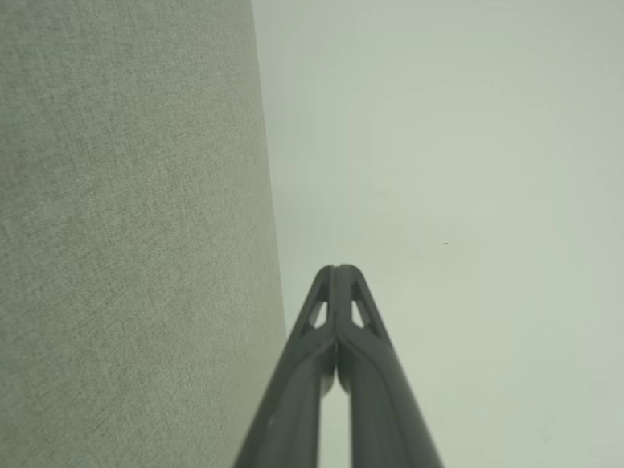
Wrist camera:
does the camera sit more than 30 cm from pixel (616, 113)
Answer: Yes.
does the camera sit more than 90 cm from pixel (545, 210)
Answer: No.
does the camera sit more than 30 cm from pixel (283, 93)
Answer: Yes.
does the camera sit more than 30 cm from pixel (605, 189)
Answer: Yes.
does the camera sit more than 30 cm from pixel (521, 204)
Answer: Yes.
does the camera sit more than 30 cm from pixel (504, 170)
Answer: Yes.
